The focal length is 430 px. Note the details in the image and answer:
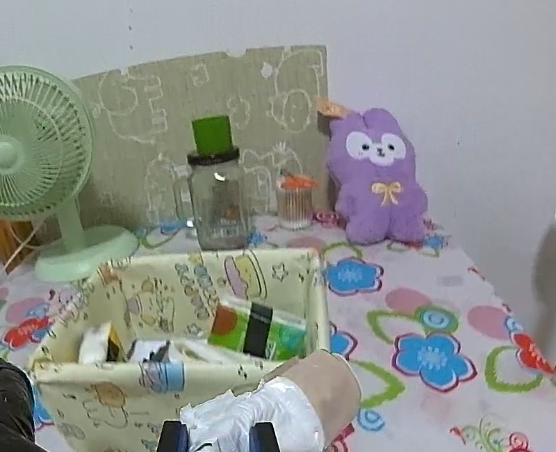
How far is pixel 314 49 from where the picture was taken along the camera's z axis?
0.650m

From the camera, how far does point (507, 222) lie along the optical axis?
0.764m

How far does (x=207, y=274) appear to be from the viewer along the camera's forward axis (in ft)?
1.203

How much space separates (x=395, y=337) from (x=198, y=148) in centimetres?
35.3

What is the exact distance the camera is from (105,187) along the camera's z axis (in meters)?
0.712

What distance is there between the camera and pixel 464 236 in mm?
772

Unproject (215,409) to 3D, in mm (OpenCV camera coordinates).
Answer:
(-18, 55, 119)

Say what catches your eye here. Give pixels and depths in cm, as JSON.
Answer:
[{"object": "green packet", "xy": [262, 329], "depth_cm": 32.0}, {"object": "beige core", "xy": [325, 391], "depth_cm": 15.6}]

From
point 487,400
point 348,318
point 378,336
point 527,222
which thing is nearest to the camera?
point 487,400

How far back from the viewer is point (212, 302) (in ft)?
1.221

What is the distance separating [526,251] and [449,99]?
351 mm

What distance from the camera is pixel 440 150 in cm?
71.4

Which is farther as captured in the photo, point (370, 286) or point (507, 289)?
point (507, 289)

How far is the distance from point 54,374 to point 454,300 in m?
0.412

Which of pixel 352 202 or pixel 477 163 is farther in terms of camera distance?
pixel 477 163

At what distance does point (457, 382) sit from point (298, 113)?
488mm

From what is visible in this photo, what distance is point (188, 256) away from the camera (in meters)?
0.365

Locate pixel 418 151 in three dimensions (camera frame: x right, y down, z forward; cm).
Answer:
(24.4, -13.7, 71.5)
